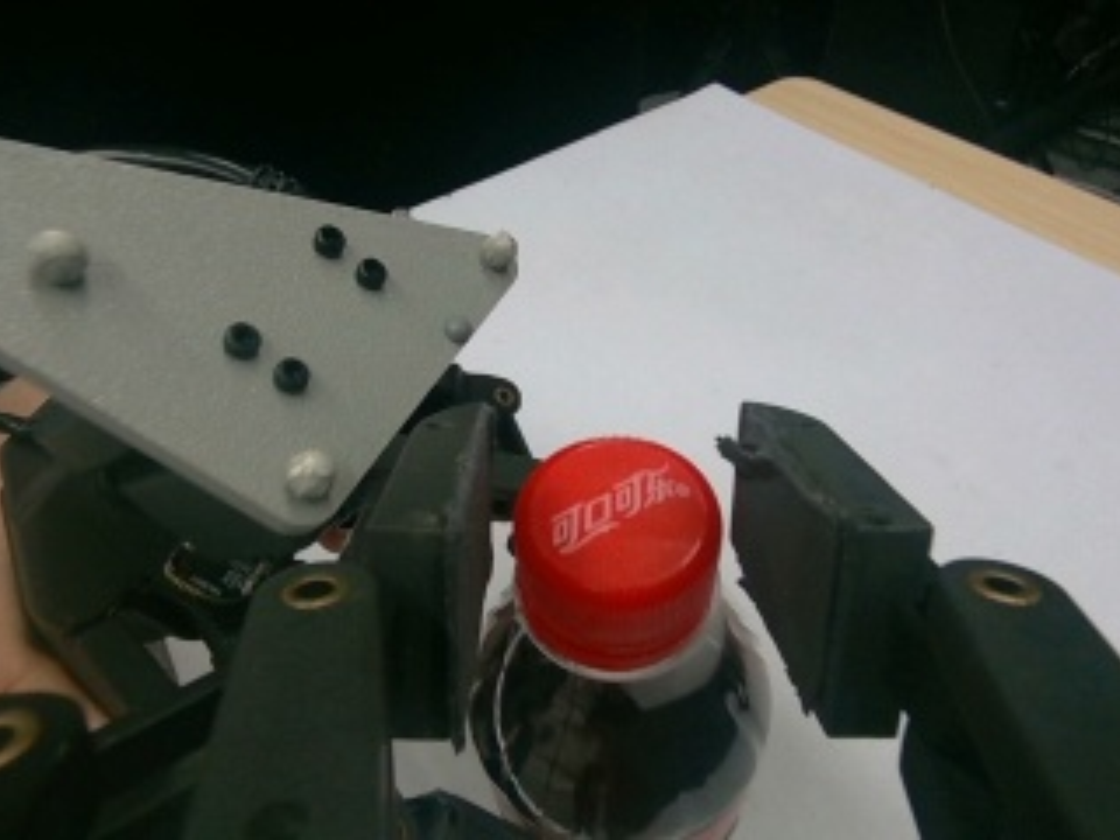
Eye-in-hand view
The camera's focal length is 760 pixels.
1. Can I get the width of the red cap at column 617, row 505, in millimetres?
About 29 millimetres
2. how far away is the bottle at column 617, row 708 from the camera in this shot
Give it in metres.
About 0.129 metres
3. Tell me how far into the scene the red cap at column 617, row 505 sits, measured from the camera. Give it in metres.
About 0.115 metres
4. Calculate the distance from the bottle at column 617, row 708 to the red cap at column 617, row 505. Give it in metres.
About 0.039 metres
